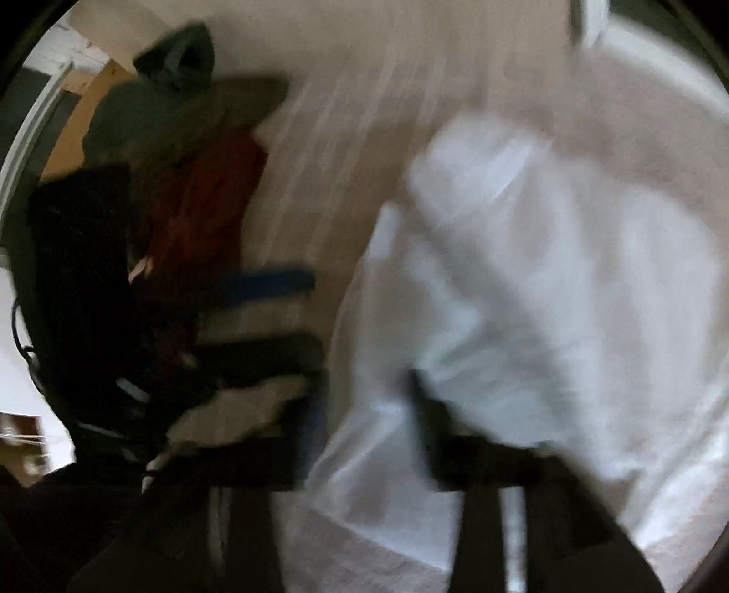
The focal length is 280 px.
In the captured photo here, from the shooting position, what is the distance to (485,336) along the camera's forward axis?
4.78 inches

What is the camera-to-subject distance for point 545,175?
116 millimetres

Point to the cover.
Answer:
(319, 137)

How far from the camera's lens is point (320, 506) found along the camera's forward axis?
0.140m

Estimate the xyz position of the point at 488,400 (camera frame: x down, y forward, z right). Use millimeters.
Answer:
(45, 115, 57)

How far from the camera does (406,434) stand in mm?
127

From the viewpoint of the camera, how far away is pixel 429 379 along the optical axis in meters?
0.128

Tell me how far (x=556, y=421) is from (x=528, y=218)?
99 mm

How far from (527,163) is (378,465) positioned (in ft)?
0.598

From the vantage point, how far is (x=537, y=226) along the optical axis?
0.382 ft

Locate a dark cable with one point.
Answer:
[15, 325]

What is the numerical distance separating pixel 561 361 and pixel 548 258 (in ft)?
0.159

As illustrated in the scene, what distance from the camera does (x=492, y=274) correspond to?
122 mm

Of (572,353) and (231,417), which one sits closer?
(572,353)

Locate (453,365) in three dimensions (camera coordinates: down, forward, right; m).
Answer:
(0.030, 0.126, 0.042)

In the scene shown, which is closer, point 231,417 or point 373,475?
point 373,475

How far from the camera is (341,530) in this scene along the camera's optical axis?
131 millimetres

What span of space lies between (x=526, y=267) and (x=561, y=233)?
1.09 inches

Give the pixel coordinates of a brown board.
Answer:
(78, 119)
